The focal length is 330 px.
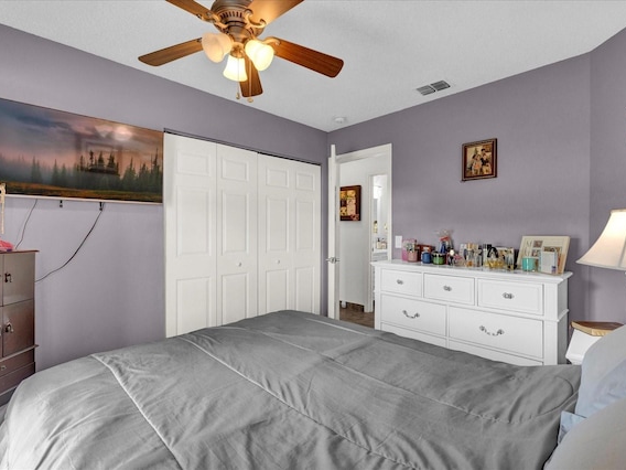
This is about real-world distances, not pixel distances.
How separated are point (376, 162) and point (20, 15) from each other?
4127 millimetres

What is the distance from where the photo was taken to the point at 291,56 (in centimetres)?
174

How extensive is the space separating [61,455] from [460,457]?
39.9 inches

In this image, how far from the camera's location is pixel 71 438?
92 cm

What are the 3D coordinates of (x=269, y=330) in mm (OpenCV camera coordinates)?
(-243, 538, 1886)

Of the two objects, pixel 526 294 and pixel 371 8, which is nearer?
pixel 371 8

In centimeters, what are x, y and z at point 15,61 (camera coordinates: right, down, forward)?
(-190, -112, 220)

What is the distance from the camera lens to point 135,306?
106 inches

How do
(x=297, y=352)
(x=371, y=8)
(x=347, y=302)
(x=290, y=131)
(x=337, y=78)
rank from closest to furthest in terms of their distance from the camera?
(x=297, y=352), (x=371, y=8), (x=337, y=78), (x=290, y=131), (x=347, y=302)

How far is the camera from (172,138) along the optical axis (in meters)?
2.90

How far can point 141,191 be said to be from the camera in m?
2.71

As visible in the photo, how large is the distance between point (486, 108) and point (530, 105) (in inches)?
13.4

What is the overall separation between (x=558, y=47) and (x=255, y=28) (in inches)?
83.7

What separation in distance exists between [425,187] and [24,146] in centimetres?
319

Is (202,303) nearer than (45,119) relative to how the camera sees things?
No

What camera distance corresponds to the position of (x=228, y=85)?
9.71ft

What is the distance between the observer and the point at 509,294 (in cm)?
232

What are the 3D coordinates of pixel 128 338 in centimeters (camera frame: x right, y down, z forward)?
(-145, 81, 266)

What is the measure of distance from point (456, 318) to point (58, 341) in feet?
9.51

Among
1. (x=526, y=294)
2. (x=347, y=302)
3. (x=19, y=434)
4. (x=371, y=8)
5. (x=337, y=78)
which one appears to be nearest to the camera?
(x=19, y=434)

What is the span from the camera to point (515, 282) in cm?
230

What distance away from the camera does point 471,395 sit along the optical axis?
1110 millimetres

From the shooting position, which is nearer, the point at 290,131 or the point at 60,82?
the point at 60,82
